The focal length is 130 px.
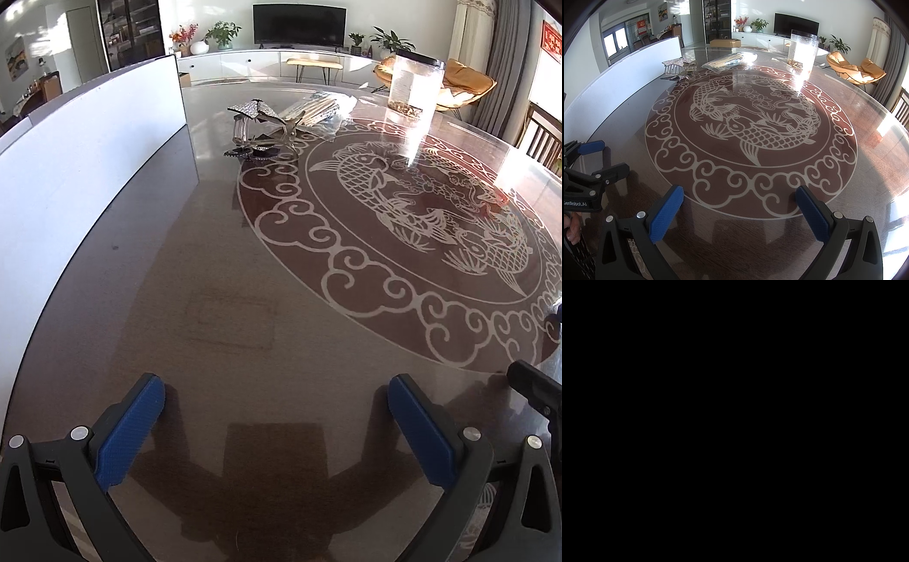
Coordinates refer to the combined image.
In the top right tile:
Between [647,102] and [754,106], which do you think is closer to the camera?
[754,106]

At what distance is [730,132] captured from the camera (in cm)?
15.6

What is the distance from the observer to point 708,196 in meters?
0.111

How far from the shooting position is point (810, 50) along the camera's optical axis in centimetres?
25.5

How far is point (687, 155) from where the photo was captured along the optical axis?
0.137 metres

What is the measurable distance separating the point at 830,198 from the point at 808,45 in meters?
0.373

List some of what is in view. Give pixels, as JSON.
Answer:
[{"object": "table", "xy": [866, 133]}, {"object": "clear jar", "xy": [802, 51]}]

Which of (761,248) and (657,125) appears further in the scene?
(657,125)

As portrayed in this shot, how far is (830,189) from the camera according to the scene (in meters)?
0.111

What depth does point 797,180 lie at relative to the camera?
11.9 centimetres

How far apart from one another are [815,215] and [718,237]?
76 millimetres

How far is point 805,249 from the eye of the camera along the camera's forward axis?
0.259 feet

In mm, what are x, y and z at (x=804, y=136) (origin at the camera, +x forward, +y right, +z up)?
(153, 82, 15)

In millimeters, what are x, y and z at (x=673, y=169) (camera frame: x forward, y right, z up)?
(126, -69, -23)

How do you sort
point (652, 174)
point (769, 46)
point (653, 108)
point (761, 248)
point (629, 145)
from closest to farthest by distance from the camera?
point (761, 248), point (652, 174), point (629, 145), point (653, 108), point (769, 46)

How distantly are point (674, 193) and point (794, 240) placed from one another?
0.354 ft

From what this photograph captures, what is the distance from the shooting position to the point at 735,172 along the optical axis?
0.126m

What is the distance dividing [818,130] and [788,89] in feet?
0.351
